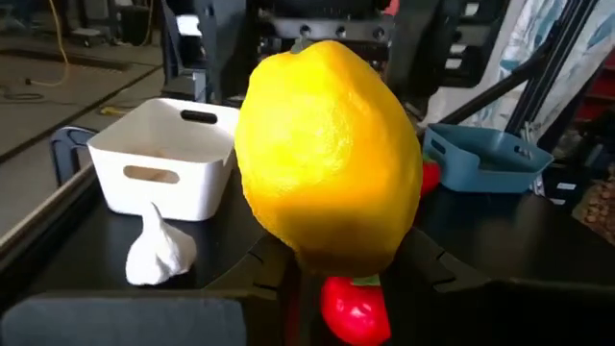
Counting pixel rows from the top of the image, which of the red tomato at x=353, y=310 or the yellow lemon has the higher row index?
The red tomato
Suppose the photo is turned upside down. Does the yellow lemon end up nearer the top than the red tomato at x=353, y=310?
No
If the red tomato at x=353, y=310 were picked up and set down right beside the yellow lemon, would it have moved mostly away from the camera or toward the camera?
Toward the camera
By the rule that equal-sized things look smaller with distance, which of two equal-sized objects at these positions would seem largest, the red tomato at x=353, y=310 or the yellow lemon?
The yellow lemon
